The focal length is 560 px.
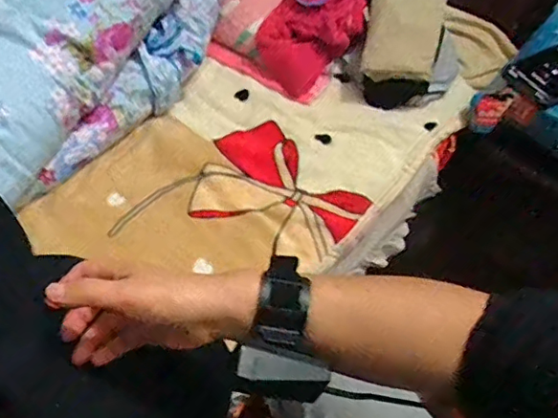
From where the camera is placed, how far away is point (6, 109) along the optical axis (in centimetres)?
60.3

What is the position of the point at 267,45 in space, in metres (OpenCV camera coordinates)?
(-0.020, -0.232, 0.837)

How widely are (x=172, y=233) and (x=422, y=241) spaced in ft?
1.651

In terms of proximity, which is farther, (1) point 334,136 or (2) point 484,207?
(2) point 484,207

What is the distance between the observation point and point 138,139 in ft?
2.554

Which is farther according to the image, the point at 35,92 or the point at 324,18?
the point at 324,18

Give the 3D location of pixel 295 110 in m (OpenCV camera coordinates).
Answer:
(0.020, -0.136, 0.812)

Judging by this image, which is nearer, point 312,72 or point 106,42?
point 106,42

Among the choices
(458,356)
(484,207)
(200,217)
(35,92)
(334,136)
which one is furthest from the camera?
(484,207)

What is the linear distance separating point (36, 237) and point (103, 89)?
0.204 meters

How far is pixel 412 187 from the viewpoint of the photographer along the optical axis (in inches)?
32.22

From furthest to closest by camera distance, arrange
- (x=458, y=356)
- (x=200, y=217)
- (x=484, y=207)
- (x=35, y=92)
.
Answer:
(x=484, y=207) > (x=200, y=217) > (x=35, y=92) > (x=458, y=356)

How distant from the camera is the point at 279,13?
2.690ft

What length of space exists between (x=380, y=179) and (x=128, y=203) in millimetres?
334

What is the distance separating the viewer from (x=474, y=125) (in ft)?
2.608

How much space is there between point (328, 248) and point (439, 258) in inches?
14.62

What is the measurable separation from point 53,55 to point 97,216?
0.192 metres

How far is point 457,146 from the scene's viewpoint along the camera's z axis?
0.826m

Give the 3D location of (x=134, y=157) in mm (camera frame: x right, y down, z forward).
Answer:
(-195, -68, 749)

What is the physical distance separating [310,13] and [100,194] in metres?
0.380

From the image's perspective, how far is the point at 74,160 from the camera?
0.715 m

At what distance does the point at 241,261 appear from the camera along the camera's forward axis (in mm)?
677

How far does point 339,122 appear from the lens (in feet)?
2.582
